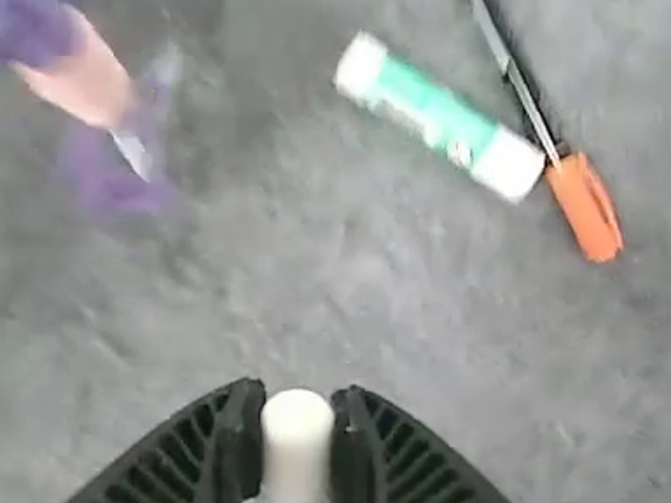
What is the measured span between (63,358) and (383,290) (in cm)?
12.1

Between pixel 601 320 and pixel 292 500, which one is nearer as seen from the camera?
pixel 292 500

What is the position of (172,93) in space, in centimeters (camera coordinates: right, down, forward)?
(-6.2, -6.0, 30.3)

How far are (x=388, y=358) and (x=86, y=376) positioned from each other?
0.112 m

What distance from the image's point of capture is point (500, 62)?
31.1cm

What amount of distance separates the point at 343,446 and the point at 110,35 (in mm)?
231

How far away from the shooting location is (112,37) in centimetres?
30.3

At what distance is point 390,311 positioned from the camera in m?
0.299

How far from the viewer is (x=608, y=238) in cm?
30.2

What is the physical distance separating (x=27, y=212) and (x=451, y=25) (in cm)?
17.7

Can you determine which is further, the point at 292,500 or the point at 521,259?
the point at 521,259

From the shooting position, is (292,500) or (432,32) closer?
(292,500)

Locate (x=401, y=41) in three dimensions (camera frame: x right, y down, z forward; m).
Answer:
(0.026, -0.082, 0.311)

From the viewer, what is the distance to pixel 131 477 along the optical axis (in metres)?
0.104

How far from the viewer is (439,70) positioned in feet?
1.019

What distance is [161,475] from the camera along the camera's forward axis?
0.351 ft

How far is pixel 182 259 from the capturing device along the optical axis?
296 millimetres

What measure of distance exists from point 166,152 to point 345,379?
4.29 inches

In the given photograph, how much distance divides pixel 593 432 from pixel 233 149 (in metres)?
0.175

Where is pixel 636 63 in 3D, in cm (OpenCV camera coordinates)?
(12.1, -7.5, 31.7)

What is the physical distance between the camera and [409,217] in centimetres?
30.4
